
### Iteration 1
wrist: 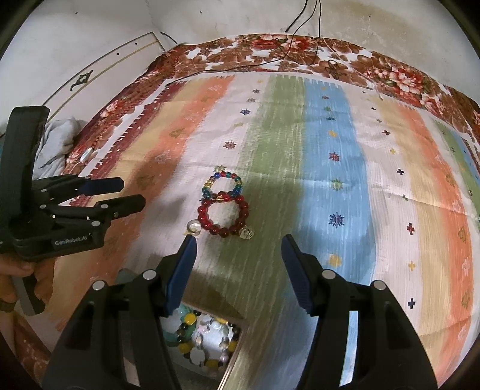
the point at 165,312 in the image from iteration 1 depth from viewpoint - 61 mm.

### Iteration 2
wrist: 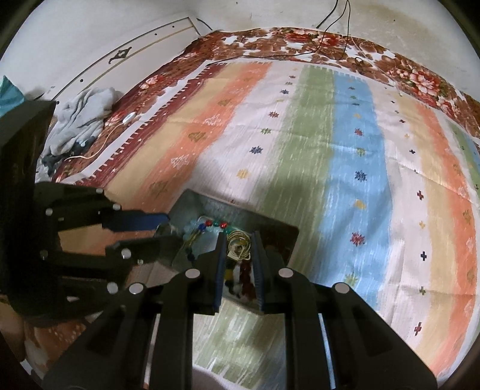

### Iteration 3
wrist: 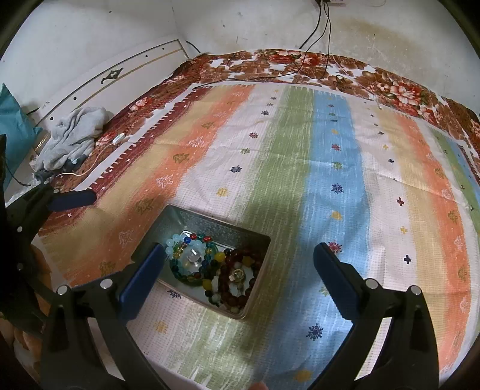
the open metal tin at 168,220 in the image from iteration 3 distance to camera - 236 mm.
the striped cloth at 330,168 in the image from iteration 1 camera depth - 275 mm.
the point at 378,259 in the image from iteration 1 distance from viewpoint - 181 mm.
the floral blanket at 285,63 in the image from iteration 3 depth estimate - 752 mm.
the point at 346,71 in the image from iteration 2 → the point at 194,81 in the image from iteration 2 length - 555 mm.
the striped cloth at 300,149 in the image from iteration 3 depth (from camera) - 366 mm.
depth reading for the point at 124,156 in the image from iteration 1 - 372 mm.
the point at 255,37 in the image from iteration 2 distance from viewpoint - 708 mm.
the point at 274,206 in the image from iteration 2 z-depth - 261 mm.
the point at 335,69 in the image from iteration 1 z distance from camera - 514 mm.
